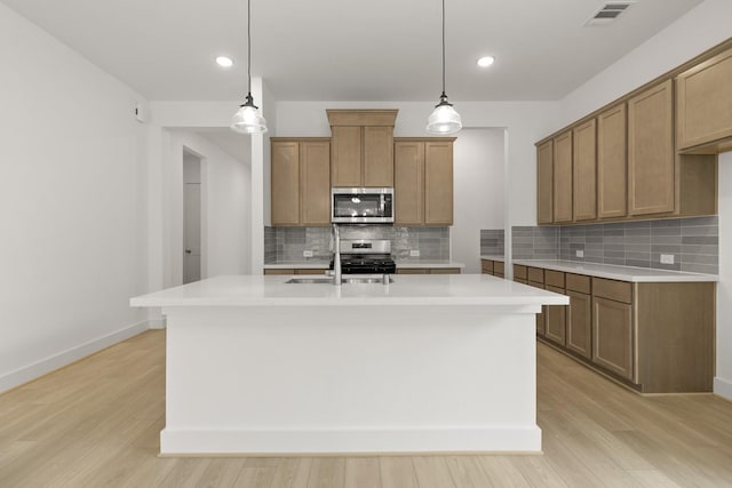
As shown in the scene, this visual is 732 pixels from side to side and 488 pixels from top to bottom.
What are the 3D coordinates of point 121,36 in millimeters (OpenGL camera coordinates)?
(-2199, 1874, -3592)

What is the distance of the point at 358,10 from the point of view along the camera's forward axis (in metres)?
3.18

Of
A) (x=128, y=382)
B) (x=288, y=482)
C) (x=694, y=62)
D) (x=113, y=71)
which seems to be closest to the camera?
(x=288, y=482)

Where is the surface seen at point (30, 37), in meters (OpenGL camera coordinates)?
(-2.84, 1.75, -3.37)

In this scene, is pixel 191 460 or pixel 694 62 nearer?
pixel 191 460

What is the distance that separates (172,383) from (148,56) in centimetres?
336

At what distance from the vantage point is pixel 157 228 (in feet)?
17.0

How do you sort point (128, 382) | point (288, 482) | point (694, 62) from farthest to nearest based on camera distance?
point (128, 382), point (694, 62), point (288, 482)

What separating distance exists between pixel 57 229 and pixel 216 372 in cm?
260

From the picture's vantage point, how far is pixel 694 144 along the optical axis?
2.75 metres

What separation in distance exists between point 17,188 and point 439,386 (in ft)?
11.9

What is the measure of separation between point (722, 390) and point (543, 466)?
1.91m

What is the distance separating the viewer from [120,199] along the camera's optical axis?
4590mm

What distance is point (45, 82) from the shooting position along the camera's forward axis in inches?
139

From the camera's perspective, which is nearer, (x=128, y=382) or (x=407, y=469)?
(x=407, y=469)

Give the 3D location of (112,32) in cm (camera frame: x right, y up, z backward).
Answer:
(-225, 188, -354)

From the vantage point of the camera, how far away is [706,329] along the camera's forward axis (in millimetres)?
3002

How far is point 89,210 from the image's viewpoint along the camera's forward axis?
4.09 meters

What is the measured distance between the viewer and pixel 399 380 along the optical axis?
226 centimetres

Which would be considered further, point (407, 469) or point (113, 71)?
point (113, 71)

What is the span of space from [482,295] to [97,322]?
4138 mm

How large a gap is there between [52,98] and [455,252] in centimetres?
549

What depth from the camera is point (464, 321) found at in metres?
2.25
